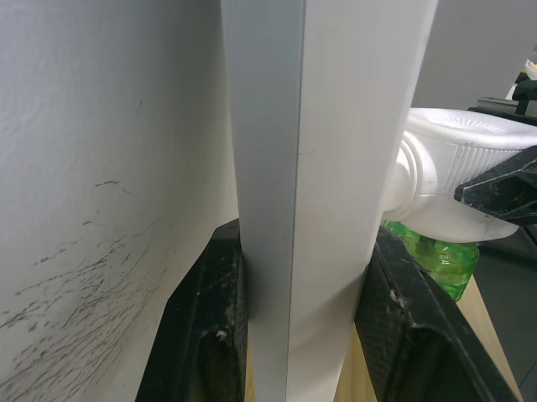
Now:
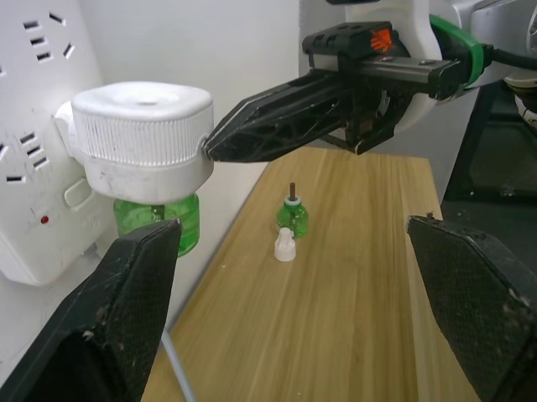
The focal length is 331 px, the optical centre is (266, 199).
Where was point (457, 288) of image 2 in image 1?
on the gripper
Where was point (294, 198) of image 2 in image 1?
hidden
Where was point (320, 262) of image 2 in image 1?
hidden
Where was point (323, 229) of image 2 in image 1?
hidden
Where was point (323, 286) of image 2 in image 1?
hidden
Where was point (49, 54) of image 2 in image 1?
moved
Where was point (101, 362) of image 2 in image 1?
on the gripper
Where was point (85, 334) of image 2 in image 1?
on the gripper
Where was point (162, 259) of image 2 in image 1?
on the gripper
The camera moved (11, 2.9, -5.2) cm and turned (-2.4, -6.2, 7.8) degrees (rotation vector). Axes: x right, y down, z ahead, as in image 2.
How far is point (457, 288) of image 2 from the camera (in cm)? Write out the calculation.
In image 1: it moves with the camera, so can't triangulate
Estimated depth ≈ 7.7 cm
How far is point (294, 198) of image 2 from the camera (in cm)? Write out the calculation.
In image 1: hidden, so can't triangulate
Estimated depth ≈ 42.9 cm
